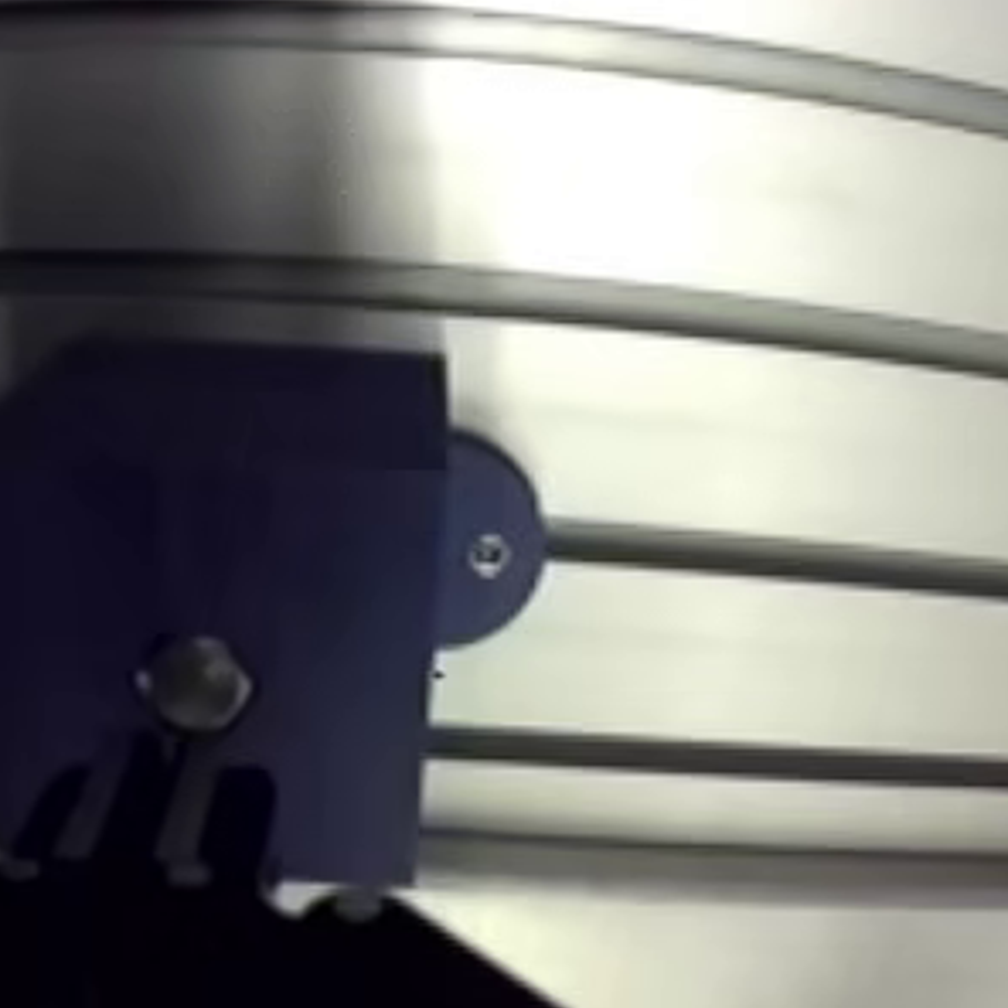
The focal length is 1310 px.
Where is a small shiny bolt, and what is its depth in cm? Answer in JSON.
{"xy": [192, 679], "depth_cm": 20.1}
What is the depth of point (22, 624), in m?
0.199
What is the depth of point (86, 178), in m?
0.232
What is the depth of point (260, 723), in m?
0.206
